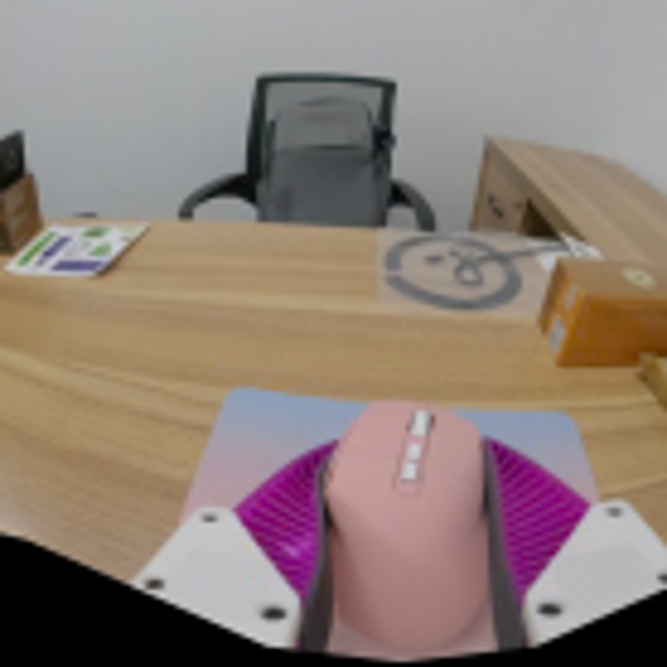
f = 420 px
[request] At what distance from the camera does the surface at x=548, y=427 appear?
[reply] 28.1 cm
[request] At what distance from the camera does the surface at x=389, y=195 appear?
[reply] 104.8 cm
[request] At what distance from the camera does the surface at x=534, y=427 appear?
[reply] 28.2 cm
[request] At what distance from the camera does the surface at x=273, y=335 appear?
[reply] 37.2 cm
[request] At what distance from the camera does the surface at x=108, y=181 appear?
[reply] 169.6 cm
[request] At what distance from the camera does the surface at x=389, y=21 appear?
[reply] 122.2 cm
